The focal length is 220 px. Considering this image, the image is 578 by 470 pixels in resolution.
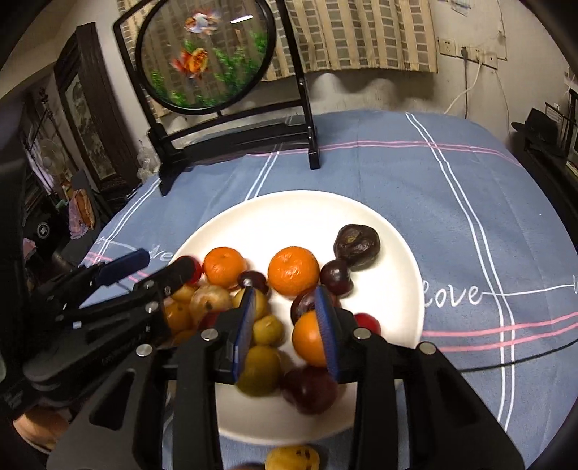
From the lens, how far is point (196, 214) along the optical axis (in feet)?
1.099

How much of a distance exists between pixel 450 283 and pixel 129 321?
9.57 inches

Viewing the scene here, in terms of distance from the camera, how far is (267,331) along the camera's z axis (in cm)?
16.1

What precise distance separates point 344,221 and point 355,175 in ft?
0.392

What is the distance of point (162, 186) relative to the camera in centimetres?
44.1

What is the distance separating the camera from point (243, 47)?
278 millimetres

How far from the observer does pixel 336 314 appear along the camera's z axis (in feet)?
0.296

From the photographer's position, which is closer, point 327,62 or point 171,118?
point 327,62

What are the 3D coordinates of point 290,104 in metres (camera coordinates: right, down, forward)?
(0.007, -0.239, 0.352)

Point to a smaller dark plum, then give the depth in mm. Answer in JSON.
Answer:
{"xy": [336, 277], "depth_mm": 179}

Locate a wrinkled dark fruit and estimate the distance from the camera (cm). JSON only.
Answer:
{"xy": [357, 241], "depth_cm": 19.3}

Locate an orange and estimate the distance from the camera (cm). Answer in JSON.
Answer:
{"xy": [307, 340], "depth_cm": 12.5}

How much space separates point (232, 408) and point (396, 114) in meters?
0.603

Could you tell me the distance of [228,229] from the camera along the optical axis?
266 mm

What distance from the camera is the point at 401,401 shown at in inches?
4.61

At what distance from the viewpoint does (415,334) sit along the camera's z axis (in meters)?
0.126

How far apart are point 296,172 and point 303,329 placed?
295 mm

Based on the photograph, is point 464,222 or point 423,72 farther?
point 423,72

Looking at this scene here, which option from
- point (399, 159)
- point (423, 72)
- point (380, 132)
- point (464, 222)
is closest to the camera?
point (464, 222)

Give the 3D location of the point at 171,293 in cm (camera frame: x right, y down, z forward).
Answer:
(-7.3, 3.7, 12.5)
